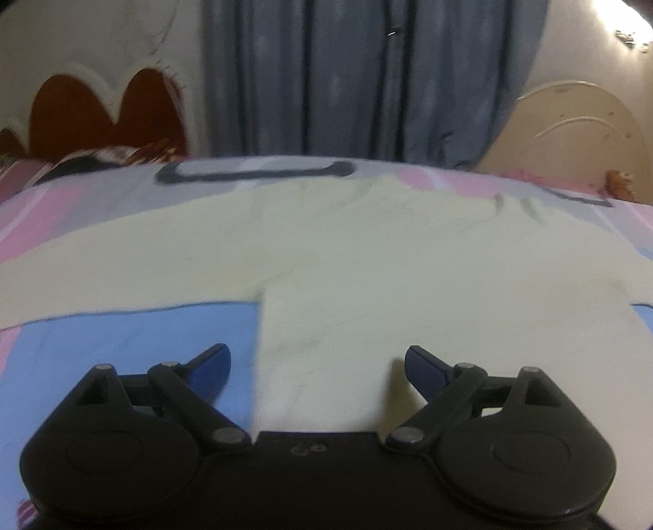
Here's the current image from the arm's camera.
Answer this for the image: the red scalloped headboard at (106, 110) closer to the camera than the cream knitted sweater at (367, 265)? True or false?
false

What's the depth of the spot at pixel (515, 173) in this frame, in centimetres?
119.4 centimetres

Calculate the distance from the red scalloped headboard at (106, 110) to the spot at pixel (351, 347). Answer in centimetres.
135.3 centimetres

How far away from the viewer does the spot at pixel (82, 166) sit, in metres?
0.632 metres

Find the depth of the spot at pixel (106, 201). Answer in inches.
10.9 inches

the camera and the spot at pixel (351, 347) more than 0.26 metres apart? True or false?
false

